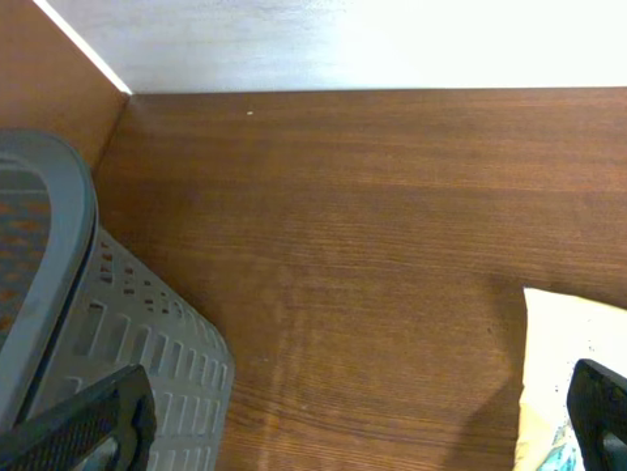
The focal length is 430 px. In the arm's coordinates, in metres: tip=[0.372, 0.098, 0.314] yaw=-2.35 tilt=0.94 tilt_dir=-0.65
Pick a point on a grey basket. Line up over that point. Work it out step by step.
Grey basket: pixel (50, 301)
Where the gripper would land: (422, 437)
Offset right in the image ≈ -0.136 m
Offset up in the image ≈ 0.040 m
Image right, in the arm's axes = (cos(yaw), sin(yaw)) = (cos(-2.35), sin(-2.35)) = (-0.703, -0.711)
Image up, in the arm's axes = (-sin(yaw), cos(yaw)) = (0.711, -0.703)
Move = offset right * image right + offset up * image up = -0.136 * (-0.703, -0.711) + 0.040 * (0.711, -0.703) = (0.124, 0.069) m
Target = tip + move = (0.372, 0.098) + (0.124, 0.069) = (0.496, 0.167) m
Length of the move = sqrt(0.124^2 + 0.069^2) = 0.142 m
Lined up before the move (within 0.02 m)? 0.142 >= 0.02, so no
